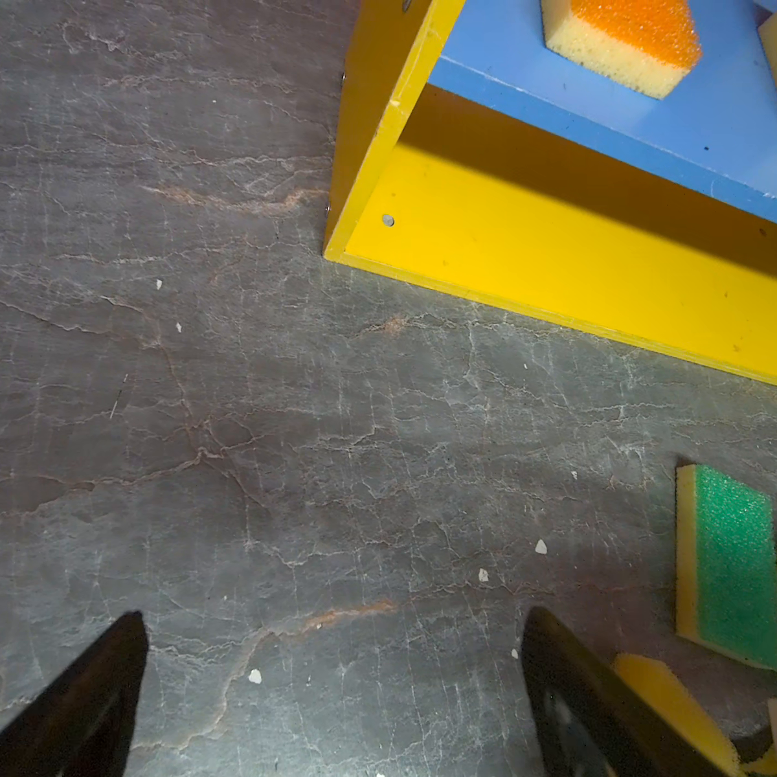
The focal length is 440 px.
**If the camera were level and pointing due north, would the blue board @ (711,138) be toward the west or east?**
east

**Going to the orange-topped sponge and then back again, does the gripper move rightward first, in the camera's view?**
yes

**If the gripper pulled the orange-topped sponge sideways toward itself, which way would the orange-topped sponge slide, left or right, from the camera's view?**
left

